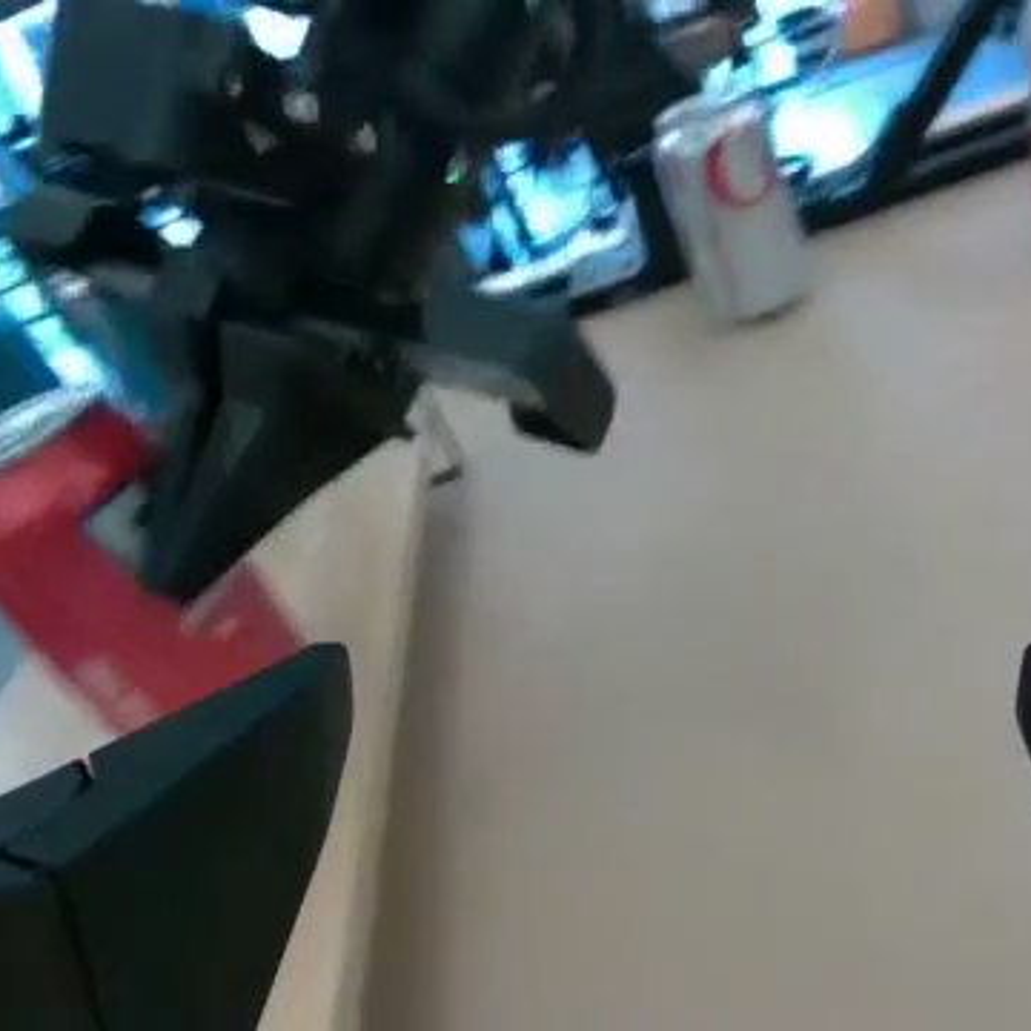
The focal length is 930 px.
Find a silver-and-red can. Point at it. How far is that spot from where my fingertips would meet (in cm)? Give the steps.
Where the fingertips would meet: at (688, 686), depth ~ 11.0 cm
Silver-and-red can: at (728, 201), depth ~ 52.0 cm
Forward = object depth - fingertip depth = 52.0 - 11.0 = 41.0 cm
Right of the fingertips ~ 6.1 cm
Down from the fingertips ~ -20.0 cm
Straight-line distance = sqrt(forward**2 + right**2 + down**2) = sqrt(41.0**2 + 6.1**2 + (-20.0)**2) = 46.0 cm
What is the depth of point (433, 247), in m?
0.248
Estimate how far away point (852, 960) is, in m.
0.246
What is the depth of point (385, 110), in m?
0.237
